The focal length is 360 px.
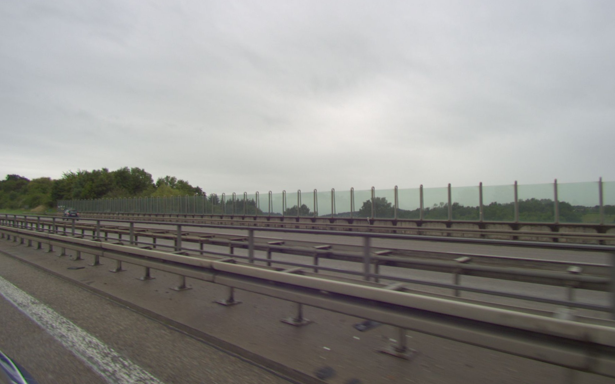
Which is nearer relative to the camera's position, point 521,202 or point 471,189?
point 521,202

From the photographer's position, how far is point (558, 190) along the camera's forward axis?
66.7 feet

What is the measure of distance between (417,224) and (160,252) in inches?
746

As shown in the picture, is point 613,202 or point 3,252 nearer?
point 3,252

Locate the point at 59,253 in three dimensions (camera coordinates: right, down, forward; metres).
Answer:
(-7.57, 1.84, 10.87)

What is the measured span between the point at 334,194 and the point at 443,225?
31.4ft

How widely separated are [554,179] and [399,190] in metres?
9.64

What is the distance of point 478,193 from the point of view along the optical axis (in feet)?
75.5

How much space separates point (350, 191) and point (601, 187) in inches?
631

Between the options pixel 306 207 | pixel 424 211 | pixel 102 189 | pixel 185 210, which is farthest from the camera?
pixel 102 189

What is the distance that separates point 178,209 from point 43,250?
3712 centimetres

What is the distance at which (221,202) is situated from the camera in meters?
41.4

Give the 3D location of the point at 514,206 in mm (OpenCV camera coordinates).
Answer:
(12537, 841, 21736)

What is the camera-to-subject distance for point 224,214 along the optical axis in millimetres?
41054

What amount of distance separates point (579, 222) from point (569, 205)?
1018 mm

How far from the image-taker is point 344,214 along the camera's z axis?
30059 millimetres

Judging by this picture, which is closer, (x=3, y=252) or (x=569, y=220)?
(x=3, y=252)

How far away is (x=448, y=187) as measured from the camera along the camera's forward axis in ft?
79.9

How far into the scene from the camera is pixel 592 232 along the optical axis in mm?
18605

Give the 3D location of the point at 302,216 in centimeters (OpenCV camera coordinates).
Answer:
(-48, 218, 3290)

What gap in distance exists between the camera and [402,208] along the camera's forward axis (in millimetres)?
26703

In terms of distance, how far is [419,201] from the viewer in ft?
84.5

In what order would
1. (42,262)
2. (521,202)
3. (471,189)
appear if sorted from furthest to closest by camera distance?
1. (471,189)
2. (521,202)
3. (42,262)
